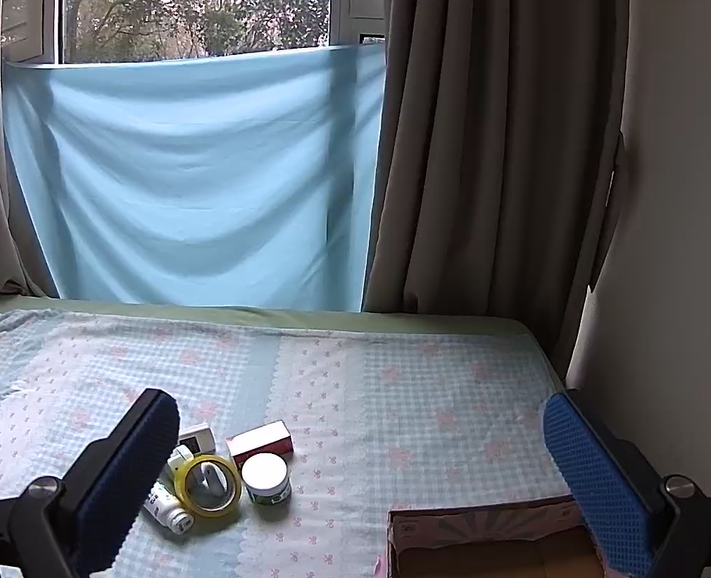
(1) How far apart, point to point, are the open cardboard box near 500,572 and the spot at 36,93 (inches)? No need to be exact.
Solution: Approximately 61in.
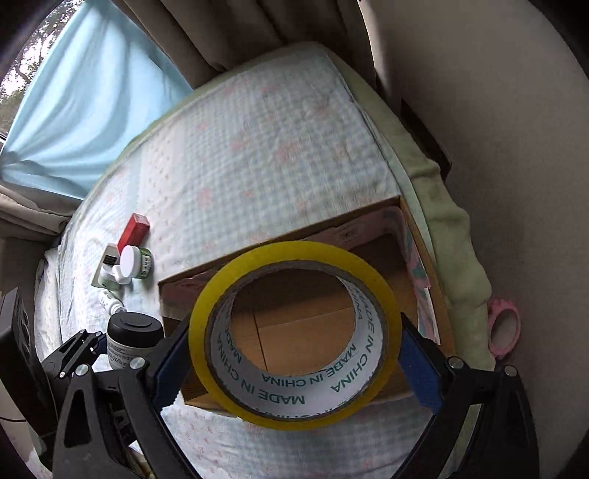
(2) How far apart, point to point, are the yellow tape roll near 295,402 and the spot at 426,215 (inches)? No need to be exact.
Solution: Approximately 11in.
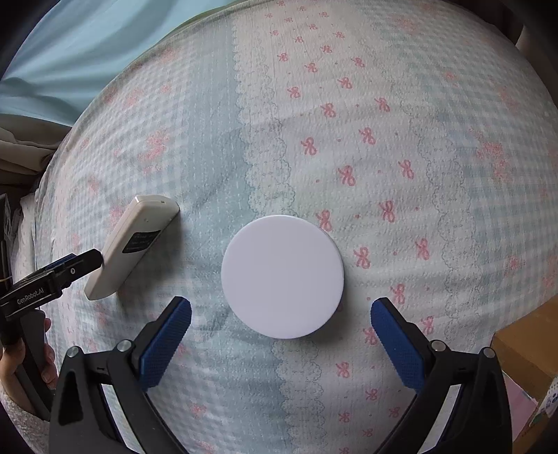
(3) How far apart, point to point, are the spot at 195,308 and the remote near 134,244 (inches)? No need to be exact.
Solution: Approximately 3in.
